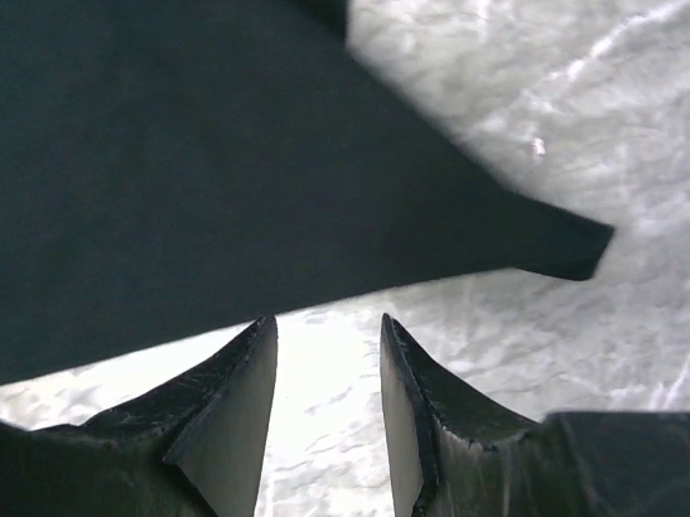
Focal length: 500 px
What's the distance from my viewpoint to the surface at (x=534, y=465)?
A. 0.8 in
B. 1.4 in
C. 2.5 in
B
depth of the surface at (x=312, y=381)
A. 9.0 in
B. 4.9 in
A
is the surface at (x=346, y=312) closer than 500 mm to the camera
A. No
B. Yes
B
